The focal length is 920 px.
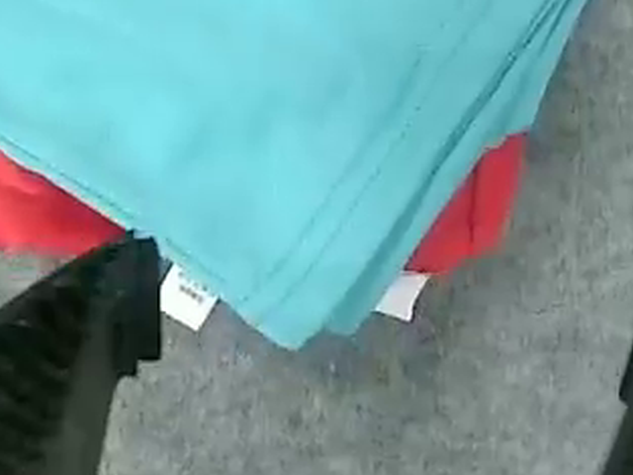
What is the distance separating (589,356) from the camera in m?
0.35

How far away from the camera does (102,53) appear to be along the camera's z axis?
22.1cm

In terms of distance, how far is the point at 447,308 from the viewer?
0.34 metres

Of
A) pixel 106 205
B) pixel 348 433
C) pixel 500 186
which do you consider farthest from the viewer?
pixel 348 433

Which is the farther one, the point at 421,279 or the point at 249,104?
the point at 421,279

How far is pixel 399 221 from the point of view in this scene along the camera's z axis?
0.752 feet

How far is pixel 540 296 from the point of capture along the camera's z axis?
34.6 cm

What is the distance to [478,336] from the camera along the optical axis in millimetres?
341

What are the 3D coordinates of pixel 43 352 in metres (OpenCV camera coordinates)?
(-0.032, 0.014, 0.107)

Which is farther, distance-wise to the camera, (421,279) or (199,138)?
(421,279)

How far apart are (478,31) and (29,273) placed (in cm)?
16.1

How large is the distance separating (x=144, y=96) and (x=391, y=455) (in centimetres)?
17.2

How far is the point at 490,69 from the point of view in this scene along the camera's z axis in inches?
9.19

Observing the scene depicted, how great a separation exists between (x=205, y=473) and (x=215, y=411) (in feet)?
0.07

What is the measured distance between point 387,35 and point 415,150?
3.0cm

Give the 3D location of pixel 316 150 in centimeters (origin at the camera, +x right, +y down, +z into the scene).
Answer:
(0.0, -2.1, 22.7)

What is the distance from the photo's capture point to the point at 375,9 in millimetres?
233

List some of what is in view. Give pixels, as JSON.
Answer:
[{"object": "white label", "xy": [187, 298]}]
